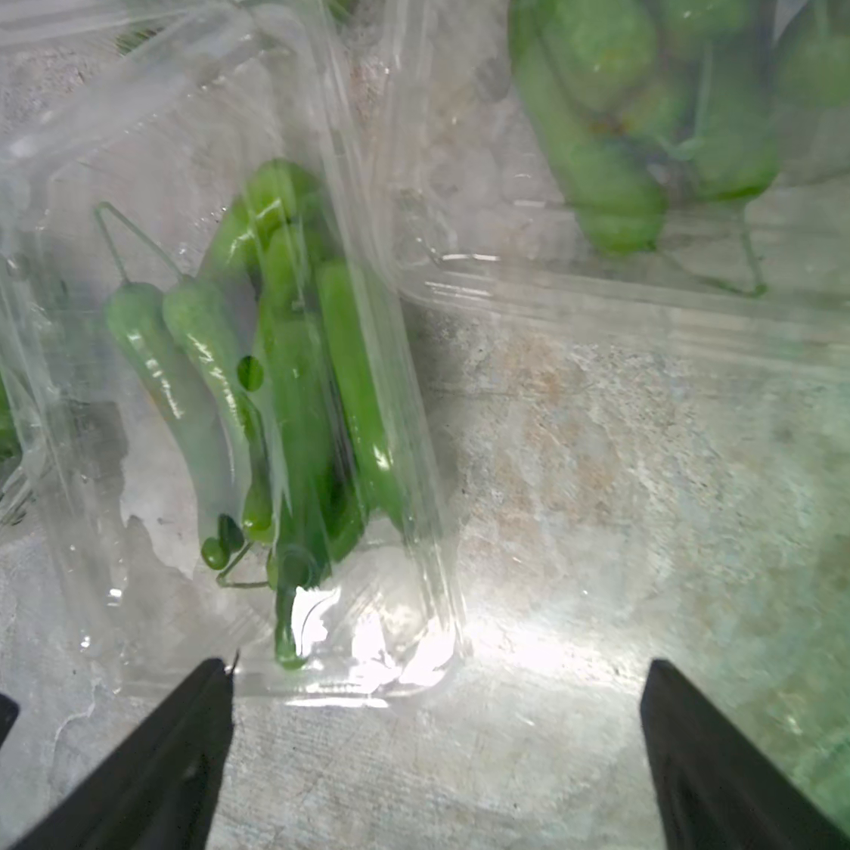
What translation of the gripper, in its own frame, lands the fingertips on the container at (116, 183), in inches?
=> 5.9 in left, 2.6 in up and 7.0 in forward.
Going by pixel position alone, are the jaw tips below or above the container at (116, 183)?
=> Below.
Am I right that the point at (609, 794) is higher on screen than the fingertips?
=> No.
